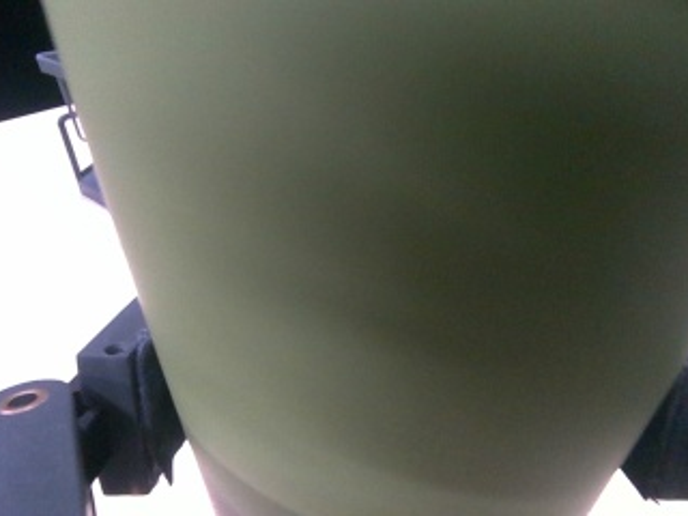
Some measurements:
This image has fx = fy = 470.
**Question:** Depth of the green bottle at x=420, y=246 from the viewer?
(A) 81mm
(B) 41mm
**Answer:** (B)

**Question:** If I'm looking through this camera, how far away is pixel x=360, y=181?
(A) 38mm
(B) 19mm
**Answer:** (A)

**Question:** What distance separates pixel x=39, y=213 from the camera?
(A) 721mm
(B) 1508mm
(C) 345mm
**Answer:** (C)

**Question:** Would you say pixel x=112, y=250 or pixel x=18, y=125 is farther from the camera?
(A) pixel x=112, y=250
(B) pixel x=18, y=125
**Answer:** (B)

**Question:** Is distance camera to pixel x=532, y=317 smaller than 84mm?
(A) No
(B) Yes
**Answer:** (B)

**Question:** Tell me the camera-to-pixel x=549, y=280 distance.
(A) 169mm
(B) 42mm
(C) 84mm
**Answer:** (B)

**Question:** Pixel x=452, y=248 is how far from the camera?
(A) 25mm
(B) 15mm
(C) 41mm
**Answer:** (C)

